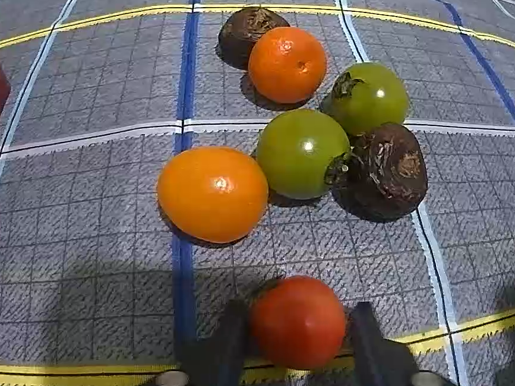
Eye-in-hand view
### Suppose the photo is turned upside down. Does the dark wrinkled fruit at <247, 24> end up nearer the bottom than the tomato at <297, 321>?
Yes.

### If the tomato at <297, 321> and the dark wrinkled fruit at <247, 24> swapped places, would the tomato at <297, 321> look smaller to the camera afterward?
Yes.

